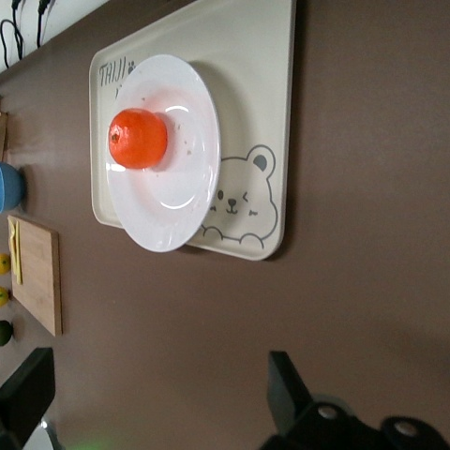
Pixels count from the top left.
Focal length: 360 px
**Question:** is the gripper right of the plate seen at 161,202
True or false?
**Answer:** true

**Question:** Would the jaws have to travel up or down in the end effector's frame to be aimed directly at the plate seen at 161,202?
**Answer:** Move up.

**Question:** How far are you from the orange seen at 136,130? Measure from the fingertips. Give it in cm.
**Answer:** About 30.9 cm.

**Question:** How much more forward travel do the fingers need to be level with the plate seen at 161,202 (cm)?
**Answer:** 32.4 cm ahead.

